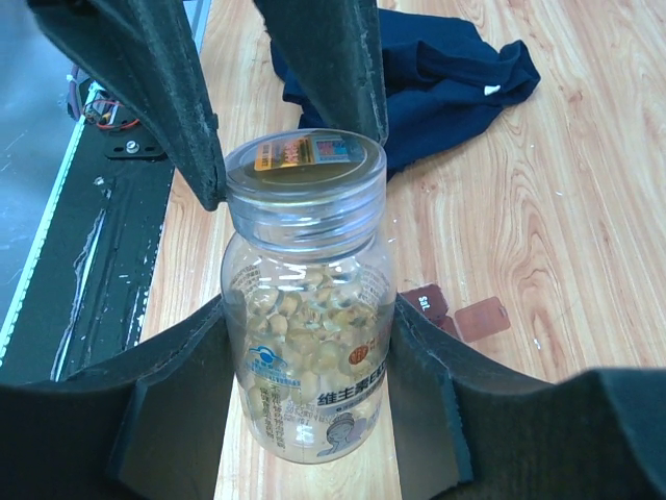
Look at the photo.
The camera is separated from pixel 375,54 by 98 millimetres.
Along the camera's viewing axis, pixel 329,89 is 105 millimetres out.
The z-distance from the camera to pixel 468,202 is 416 millimetres.
